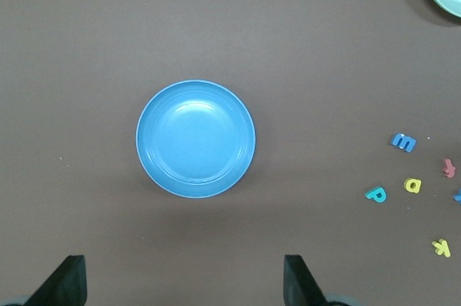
In this image, how far are the gripper's fingertips from the blue plate near column 196, row 128?
1) 41.7 centimeters
2) 90.7 centimeters
1) 41.7 centimeters
